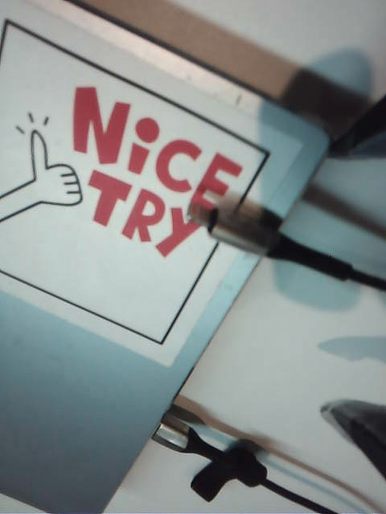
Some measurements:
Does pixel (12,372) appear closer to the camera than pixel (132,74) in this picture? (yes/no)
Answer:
no
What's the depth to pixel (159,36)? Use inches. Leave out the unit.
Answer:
4.2
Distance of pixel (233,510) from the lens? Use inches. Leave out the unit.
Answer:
8.0
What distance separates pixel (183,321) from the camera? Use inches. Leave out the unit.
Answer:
5.0
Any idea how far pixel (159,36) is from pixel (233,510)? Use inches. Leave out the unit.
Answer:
9.1
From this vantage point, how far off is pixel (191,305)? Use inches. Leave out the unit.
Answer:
4.8
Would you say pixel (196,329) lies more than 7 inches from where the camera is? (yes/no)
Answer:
no
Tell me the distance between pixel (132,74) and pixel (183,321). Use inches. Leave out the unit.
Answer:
3.1
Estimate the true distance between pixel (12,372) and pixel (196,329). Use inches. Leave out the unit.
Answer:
3.3
